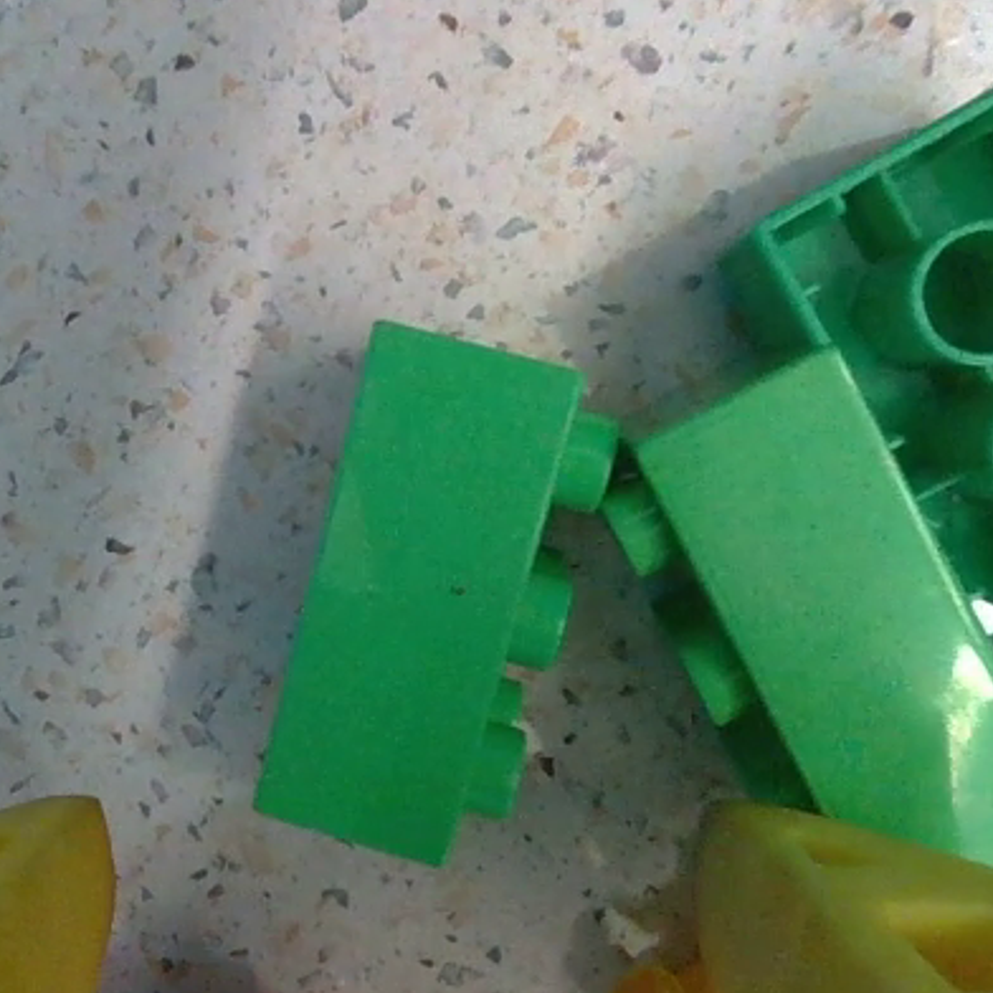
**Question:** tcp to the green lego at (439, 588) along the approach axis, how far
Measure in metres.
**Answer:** 0.008 metres

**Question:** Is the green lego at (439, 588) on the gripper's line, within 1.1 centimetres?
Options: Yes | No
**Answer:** No

